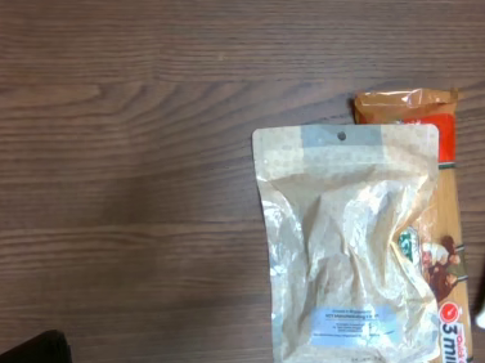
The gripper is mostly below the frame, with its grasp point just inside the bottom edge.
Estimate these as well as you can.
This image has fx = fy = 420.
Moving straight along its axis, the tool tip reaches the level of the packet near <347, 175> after 26.0 centimeters.
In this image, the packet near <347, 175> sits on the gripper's right.
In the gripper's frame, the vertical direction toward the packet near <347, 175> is down.
